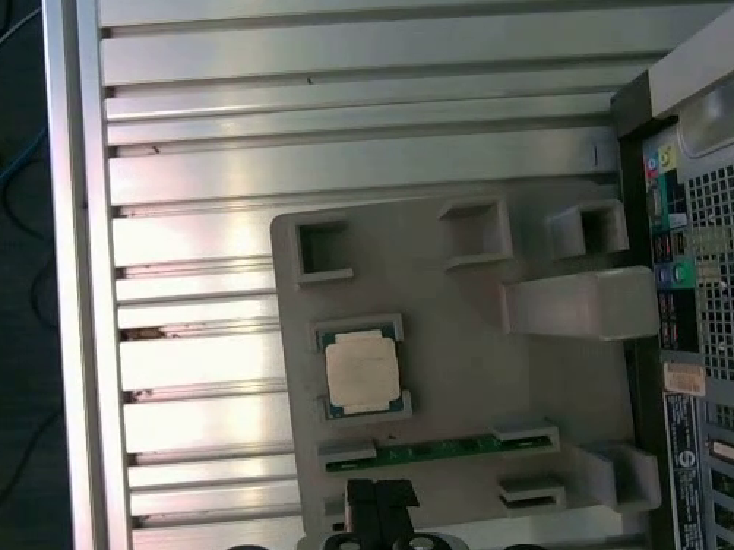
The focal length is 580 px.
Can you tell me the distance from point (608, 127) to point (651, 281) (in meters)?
0.189

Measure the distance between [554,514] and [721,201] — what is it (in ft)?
0.702

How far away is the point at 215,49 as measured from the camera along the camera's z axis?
0.376m

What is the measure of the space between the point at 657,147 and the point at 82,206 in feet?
1.186

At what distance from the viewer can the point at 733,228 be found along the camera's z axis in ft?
0.981

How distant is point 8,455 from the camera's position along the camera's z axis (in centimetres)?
110.9

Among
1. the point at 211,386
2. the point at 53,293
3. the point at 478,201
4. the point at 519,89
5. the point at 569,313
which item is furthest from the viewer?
the point at 53,293

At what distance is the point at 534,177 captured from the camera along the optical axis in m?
0.387

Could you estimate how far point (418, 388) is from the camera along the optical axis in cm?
36.6

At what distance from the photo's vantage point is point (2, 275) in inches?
44.15

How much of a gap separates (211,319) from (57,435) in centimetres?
95.7

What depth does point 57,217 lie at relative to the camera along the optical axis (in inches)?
14.16

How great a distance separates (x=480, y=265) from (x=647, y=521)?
0.199m

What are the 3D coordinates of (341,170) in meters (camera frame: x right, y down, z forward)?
(-0.017, -0.068, 0.377)

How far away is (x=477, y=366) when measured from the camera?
0.370 meters

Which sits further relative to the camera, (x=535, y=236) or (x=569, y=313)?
(x=535, y=236)

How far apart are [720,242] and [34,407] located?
1204 mm

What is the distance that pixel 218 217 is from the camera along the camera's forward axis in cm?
37.0

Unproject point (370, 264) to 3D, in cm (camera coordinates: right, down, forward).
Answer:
(0.2, -0.7, 36.8)

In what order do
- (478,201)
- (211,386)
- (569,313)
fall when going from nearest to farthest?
(569,313), (478,201), (211,386)

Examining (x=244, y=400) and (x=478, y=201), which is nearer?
(x=478, y=201)

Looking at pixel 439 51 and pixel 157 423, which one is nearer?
pixel 157 423

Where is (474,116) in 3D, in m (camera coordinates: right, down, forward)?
(0.070, -0.104, 0.386)
